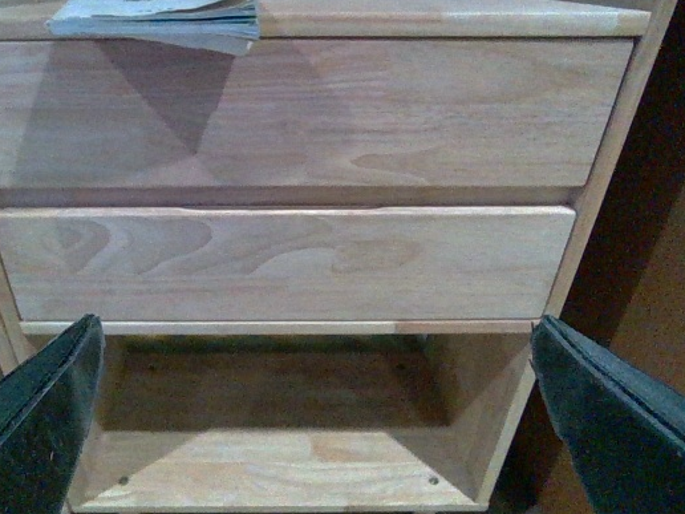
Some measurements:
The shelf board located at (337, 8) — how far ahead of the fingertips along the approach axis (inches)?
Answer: ~13.9 inches
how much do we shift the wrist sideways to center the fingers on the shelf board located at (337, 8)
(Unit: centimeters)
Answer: right 4.2 centimeters
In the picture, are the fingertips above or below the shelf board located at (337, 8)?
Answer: below
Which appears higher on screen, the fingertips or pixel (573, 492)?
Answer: the fingertips
